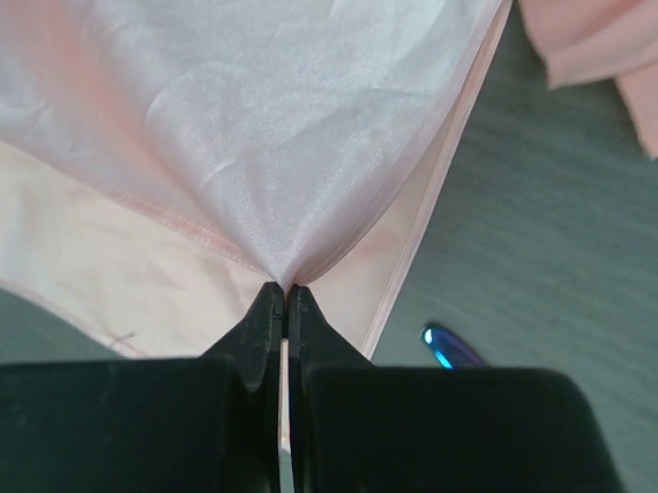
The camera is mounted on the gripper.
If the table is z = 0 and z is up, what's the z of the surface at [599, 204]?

around 0 millimeters

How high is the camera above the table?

around 254 millimeters

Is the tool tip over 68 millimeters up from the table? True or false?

true

